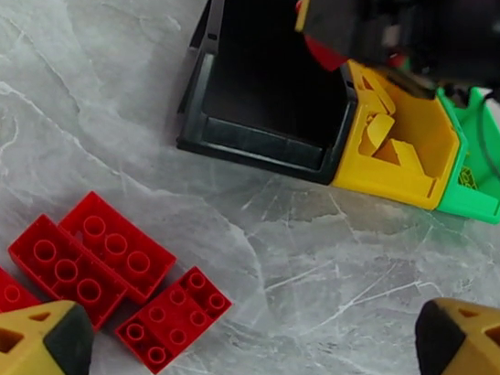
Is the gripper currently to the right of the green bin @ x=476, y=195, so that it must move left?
No.

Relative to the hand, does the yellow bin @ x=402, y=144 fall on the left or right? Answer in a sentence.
Compared with the jaws, the yellow bin @ x=402, y=144 is off to the right.

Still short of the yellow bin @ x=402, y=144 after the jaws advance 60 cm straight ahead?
No.

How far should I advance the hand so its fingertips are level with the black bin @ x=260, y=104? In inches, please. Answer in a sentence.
The along-axis distance from the fingertips to the black bin @ x=260, y=104 works out to 10.5 in.

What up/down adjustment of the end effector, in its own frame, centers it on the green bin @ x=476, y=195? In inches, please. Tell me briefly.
It's 4.9 in down.

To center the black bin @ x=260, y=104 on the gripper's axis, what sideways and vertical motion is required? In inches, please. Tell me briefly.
It's 0.1 in to the right and 2.0 in down.

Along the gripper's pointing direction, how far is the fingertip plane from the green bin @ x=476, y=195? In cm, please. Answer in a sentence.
Ignoring sideways offset, the green bin @ x=476, y=195 is ahead of the fingertips along the gripper's axis by 21.8 cm.

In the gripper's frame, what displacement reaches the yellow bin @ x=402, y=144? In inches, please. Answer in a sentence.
You'd move 5.5 in to the right, 3.3 in down and 9.9 in forward.

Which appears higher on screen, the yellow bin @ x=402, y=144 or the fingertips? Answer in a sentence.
The yellow bin @ x=402, y=144 is higher in the picture.

